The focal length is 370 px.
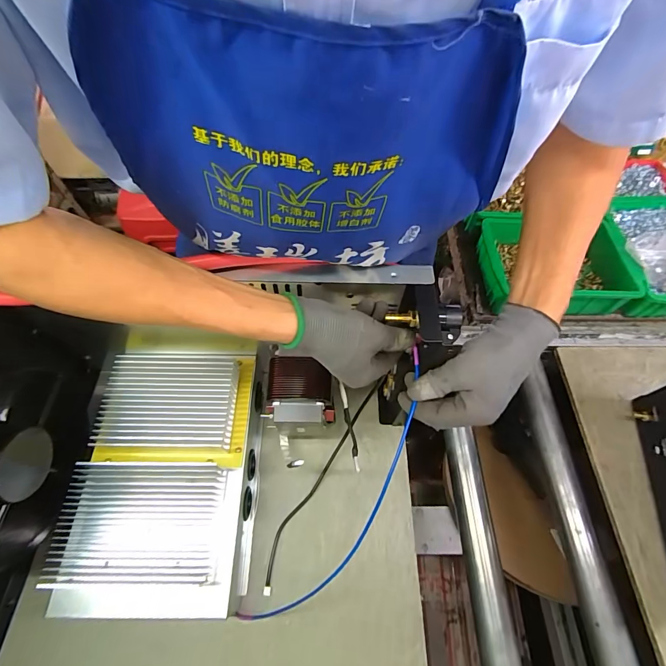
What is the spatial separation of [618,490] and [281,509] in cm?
49.0

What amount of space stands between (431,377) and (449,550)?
0.516 metres

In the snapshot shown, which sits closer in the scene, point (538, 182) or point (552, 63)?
point (552, 63)

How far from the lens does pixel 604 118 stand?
0.905 ft

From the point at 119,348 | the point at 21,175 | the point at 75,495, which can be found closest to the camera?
the point at 21,175

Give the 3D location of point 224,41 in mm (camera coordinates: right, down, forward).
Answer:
(-49, -130, 165)

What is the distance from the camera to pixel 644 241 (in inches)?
26.81

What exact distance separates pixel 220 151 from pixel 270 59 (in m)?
0.067

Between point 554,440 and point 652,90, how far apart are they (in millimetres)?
504

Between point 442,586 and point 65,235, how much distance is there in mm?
946

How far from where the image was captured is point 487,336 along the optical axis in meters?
0.350

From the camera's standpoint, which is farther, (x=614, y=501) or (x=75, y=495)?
(x=614, y=501)

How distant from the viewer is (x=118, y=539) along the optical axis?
0.419 metres

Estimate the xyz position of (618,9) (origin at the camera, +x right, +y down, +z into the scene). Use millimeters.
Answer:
(147, -166, 190)

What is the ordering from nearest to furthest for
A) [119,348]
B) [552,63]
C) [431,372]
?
[552,63] < [431,372] < [119,348]

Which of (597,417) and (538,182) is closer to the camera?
(538,182)

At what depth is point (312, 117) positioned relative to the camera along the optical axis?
0.190 meters

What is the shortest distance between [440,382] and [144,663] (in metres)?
0.491

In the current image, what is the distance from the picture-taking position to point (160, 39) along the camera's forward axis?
16.8cm

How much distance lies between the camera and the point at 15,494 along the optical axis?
1.280 feet

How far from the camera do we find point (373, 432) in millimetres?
577

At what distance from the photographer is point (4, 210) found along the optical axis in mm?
230

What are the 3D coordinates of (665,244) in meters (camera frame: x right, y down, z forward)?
(0.621, -0.165, 0.692)
